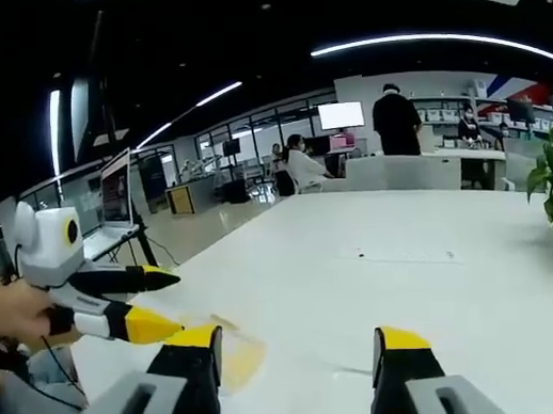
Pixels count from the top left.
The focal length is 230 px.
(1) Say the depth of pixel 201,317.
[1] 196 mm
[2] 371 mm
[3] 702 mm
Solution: [2] 371 mm
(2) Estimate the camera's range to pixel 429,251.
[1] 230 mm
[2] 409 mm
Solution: [2] 409 mm
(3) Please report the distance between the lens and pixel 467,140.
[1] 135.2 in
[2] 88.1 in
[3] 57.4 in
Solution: [2] 88.1 in
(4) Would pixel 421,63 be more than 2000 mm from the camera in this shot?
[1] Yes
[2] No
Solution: [1] Yes
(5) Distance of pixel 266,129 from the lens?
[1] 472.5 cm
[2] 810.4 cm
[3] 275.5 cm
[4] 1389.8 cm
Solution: [1] 472.5 cm
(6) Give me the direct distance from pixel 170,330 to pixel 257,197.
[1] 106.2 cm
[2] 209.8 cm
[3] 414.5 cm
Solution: [3] 414.5 cm
